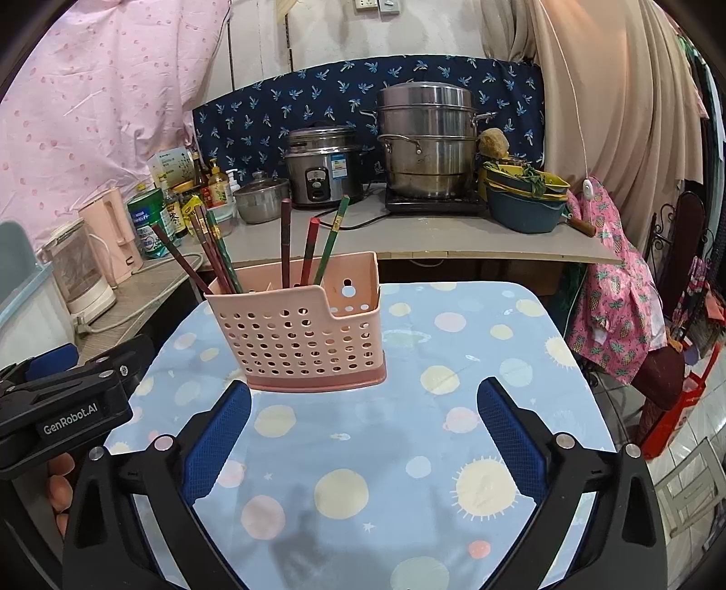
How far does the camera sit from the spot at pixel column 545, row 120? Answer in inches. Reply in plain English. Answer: The distance between the lens and the spot at pixel column 545, row 120 is 27.0 in.
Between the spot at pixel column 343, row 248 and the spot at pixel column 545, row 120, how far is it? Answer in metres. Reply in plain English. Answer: The segment joining the spot at pixel column 545, row 120 and the spot at pixel column 343, row 248 has a length of 0.882 m.
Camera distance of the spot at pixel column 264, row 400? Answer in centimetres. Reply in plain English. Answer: In camera coordinates, the spot at pixel column 264, row 400 has a depth of 32.2 cm.
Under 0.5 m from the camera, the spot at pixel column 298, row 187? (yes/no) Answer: No
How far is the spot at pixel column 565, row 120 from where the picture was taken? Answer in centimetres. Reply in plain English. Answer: From the lens, the spot at pixel column 565, row 120 is about 63.7 cm away.
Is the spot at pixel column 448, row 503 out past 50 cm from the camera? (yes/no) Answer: No
